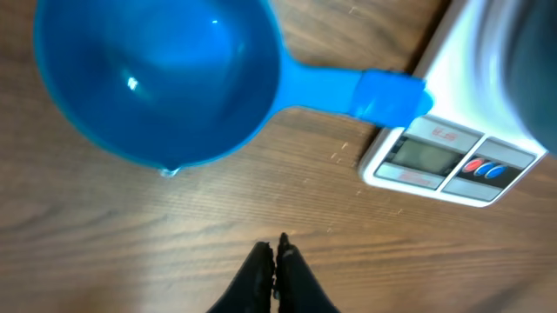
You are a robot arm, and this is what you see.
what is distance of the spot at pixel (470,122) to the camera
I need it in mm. 195 mm
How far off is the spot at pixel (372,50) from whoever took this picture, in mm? 175 mm
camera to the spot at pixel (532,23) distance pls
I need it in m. 0.132 m
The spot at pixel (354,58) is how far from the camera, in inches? 6.9 in
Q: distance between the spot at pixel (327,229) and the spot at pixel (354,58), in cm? 13.9 cm
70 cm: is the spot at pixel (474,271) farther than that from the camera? No
